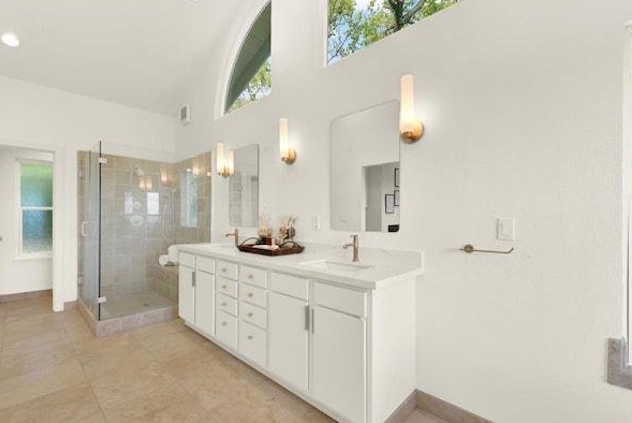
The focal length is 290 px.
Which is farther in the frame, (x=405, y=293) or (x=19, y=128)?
(x=19, y=128)

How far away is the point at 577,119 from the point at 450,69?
69cm

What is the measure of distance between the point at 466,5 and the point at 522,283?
1558 millimetres

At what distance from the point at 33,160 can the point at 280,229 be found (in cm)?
414

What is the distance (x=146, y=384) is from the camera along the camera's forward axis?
2014 millimetres

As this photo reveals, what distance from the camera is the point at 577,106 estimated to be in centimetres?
139

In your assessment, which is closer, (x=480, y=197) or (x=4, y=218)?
(x=480, y=197)

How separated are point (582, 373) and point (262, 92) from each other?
325cm

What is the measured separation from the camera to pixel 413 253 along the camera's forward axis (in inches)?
72.7

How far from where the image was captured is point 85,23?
2.85m

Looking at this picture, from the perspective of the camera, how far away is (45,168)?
4.19 m

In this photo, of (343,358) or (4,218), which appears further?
(4,218)

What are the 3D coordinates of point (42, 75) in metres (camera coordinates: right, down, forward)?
(-3.22, -1.59, 3.30)

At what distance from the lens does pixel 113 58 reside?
10.9ft

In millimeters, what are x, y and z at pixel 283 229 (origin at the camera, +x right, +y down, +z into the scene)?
(-296, 162, 2587)

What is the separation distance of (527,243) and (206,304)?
2444mm

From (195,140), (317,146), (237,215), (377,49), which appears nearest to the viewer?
(377,49)

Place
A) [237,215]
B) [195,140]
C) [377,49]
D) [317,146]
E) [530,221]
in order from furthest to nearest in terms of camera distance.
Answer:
1. [195,140]
2. [237,215]
3. [317,146]
4. [377,49]
5. [530,221]

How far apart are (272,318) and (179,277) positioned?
1566 millimetres

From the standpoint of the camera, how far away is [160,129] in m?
4.44

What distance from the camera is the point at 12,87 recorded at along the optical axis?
326cm

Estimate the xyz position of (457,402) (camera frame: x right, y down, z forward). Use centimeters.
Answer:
(82, 111, 168)

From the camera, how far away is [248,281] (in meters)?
2.15
